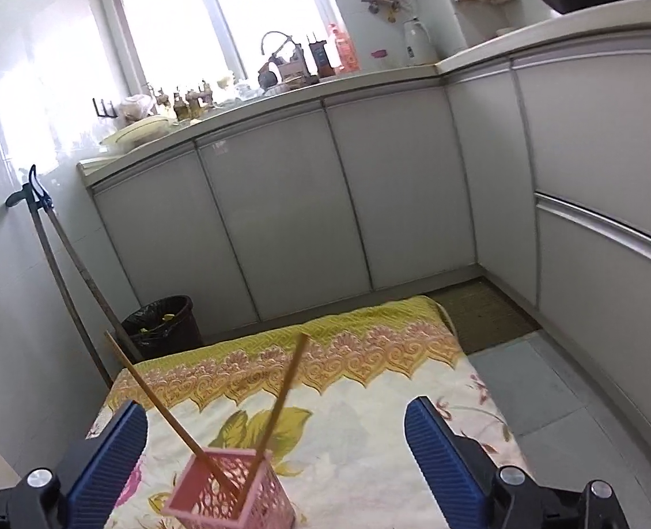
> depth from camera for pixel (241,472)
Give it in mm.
269 millimeters
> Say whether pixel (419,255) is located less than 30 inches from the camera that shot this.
No
